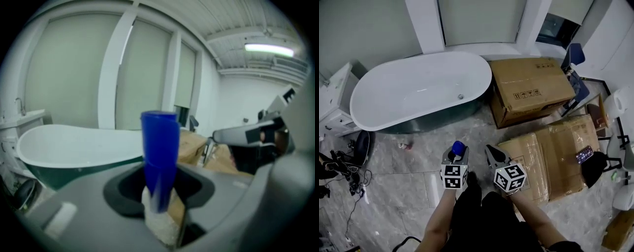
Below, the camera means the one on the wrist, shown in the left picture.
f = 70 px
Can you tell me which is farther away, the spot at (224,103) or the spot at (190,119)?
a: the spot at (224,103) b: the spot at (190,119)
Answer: a: the spot at (224,103)
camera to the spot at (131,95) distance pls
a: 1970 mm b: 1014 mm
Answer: b: 1014 mm
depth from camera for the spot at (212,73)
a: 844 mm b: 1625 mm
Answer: b: 1625 mm
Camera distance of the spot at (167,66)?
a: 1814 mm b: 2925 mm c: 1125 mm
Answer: c: 1125 mm
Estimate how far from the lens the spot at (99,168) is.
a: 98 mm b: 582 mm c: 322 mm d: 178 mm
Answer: c: 322 mm
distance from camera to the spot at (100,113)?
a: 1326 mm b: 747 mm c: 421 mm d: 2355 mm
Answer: b: 747 mm
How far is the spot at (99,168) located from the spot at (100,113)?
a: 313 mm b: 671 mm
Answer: b: 671 mm
